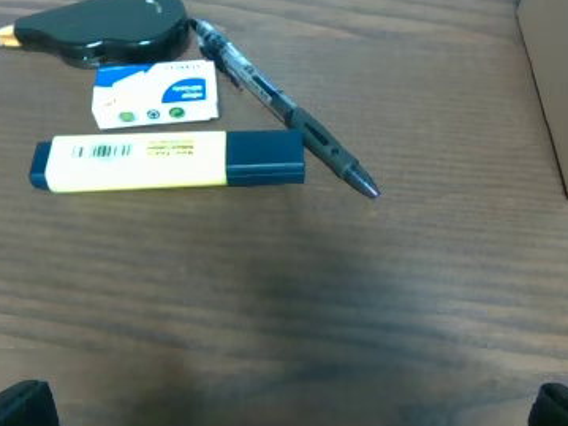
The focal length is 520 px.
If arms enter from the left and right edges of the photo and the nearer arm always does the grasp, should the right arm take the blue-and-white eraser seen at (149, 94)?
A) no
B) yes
A
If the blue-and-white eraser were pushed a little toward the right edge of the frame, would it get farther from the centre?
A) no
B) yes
A
